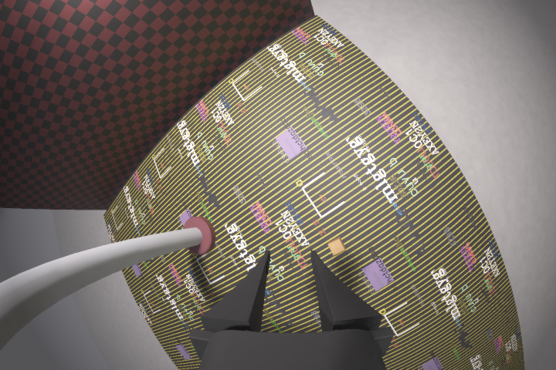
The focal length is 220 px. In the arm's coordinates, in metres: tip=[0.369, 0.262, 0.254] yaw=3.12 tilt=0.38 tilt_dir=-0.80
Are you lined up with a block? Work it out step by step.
Block: at (337, 246)
Where the gripper would land: (325, 222)
Gap right in the picture ≈ 0.025 m
Gap up in the picture ≈ -0.039 m
Picture right, in the arm's axes = (cos(yaw), sin(yaw)) = (cos(3.12), sin(3.12)) = (-1.000, 0.022)
Picture up, in the arm's axes = (-sin(yaw), cos(yaw)) = (-0.022, -1.000)
Move = gap right · picture right + gap up · picture up = 0.025 · (-1.000, 0.022) + (-0.039) · (-0.022, -1.000) = (-0.024, 0.040) m
New position = tip + move = (0.369, 0.262) + (-0.024, 0.040) = (0.345, 0.302) m
Distance to move = √((-0.024)² + 0.040²) = 0.047 m
Lined up (within 0.02 m)? 0.047 ≥ 0.02, so no
